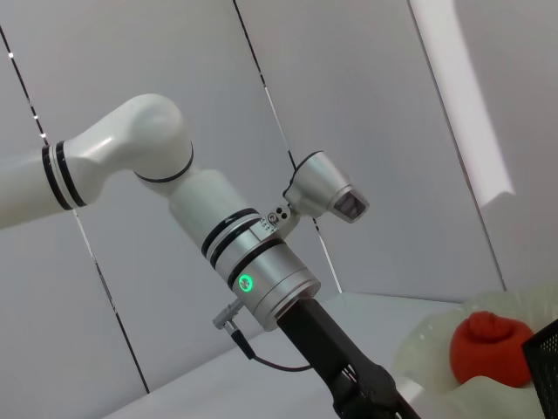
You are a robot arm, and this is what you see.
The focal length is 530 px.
Query: When you look at this picture and think about how far things are from the camera, which would you say is nearer, the spot at (501, 193) or the spot at (244, 278)? Answer in a sentence.
Result: The nearer one is the spot at (244, 278).
Query: camera to the wall at (458, 97) distance pls
Answer in a sentence.
Result: I'd say 65.8 cm.
Query: How far into the scene is the spot at (354, 291), counting from the camera? Tell me briefly.
Result: Around 102.3 cm.
